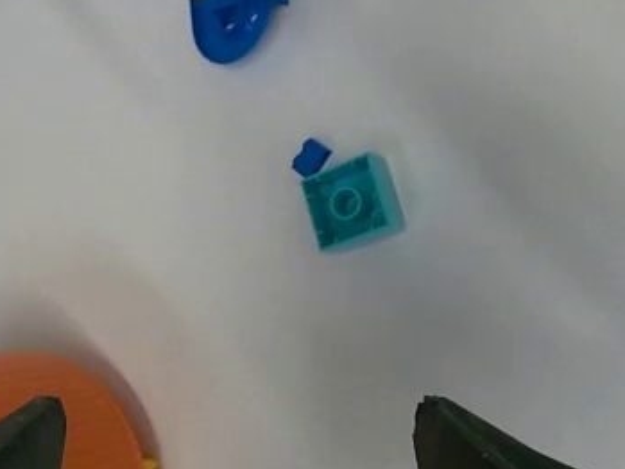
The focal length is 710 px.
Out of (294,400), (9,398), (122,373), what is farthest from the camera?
(122,373)

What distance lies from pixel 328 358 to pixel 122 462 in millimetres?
107

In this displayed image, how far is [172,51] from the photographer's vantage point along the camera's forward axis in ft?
1.163

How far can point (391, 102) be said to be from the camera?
306mm

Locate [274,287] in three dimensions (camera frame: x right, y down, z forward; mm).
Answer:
(-18, 25, 321)

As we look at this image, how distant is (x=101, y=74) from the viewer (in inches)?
14.66

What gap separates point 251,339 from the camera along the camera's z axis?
32.4cm

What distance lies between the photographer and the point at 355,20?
31.6cm

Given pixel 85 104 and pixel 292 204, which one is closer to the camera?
pixel 292 204

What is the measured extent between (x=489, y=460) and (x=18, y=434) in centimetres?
7.6

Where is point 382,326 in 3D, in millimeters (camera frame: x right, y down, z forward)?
(29, 39, 300)

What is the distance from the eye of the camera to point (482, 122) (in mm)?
290

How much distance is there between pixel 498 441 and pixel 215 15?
26.5 centimetres

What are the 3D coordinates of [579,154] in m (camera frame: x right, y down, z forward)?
(0.098, -0.029, 0.275)

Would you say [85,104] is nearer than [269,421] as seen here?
No

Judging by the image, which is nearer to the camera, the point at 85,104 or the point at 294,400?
the point at 294,400

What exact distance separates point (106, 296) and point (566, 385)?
22.5 cm

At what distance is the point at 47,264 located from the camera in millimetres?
380

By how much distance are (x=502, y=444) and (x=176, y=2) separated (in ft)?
0.987

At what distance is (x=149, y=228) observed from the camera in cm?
35.2

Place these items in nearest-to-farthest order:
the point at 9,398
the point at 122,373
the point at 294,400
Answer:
the point at 9,398, the point at 294,400, the point at 122,373

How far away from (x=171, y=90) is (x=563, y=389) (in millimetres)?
225

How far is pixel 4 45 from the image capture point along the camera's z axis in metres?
0.404
